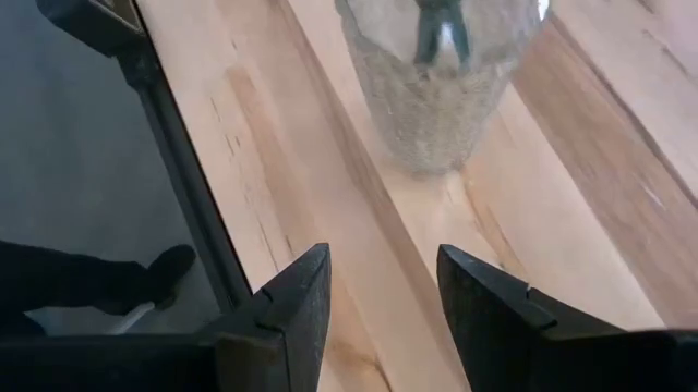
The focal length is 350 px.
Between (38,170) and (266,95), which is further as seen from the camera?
(38,170)

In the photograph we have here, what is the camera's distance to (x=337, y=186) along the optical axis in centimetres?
20.3

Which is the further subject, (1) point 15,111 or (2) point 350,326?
(1) point 15,111

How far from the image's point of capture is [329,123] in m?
0.21

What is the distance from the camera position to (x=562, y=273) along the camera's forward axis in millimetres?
177

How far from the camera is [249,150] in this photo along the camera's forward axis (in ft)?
0.71

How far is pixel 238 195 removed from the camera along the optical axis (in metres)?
0.21

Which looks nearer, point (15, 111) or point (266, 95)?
point (266, 95)

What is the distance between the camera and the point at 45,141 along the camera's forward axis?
1174mm

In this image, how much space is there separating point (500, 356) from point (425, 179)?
0.435ft

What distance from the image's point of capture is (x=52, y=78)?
1212 mm

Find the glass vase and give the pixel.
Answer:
(437,81)

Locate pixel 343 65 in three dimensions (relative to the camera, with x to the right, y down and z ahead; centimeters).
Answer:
(-0.8, -7.9, 21.2)

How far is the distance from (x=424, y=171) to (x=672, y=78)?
135 millimetres

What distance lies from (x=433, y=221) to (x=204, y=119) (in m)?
0.15

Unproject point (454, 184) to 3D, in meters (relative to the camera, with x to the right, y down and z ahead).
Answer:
(0.053, -0.006, 0.192)

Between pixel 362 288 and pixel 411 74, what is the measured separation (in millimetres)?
132

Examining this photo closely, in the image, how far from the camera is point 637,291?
0.17 m
